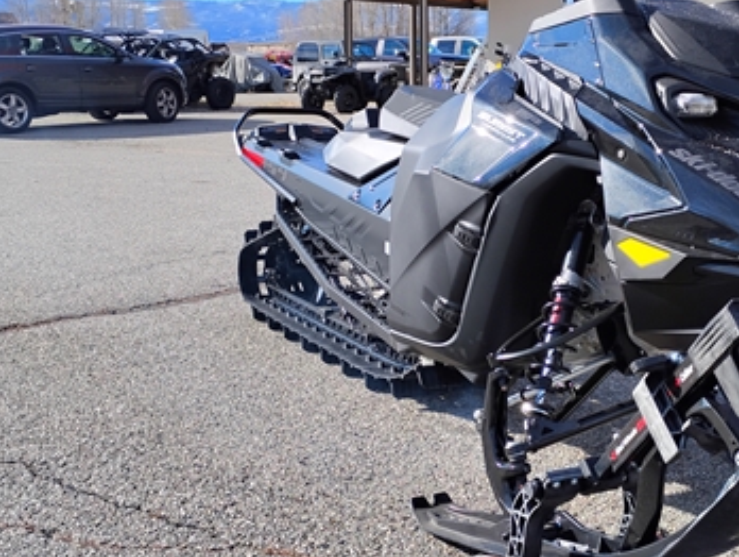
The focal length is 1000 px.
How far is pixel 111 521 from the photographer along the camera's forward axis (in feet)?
9.71

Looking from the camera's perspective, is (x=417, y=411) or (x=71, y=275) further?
(x=71, y=275)

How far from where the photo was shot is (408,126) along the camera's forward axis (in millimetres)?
4035

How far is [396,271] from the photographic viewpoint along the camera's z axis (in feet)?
10.9

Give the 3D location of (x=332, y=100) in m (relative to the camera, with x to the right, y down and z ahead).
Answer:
(-0.79, -3.83, 21.67)

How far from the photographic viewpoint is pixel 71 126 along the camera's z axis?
58.8 ft

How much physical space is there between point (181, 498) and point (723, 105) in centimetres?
193

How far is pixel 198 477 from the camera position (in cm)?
325

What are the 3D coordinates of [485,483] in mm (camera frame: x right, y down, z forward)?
(370, 651, 3188)

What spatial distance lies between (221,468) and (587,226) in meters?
1.46

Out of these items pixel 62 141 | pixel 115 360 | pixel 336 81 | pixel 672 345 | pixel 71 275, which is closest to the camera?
pixel 672 345

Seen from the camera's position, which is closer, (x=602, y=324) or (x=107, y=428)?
(x=602, y=324)

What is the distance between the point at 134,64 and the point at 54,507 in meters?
15.8

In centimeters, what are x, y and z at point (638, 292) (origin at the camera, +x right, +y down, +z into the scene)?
(64, 3, 234)

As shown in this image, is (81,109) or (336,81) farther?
(336,81)

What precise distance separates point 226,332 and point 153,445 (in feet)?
4.57

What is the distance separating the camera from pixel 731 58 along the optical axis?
244 cm

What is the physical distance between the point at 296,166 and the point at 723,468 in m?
2.37

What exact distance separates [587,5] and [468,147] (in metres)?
0.55

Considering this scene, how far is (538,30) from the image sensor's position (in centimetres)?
280

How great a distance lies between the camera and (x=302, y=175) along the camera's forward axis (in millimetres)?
4540

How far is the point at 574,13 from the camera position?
262 centimetres

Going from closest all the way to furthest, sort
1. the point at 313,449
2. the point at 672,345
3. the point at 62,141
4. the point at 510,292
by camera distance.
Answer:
the point at 672,345
the point at 510,292
the point at 313,449
the point at 62,141
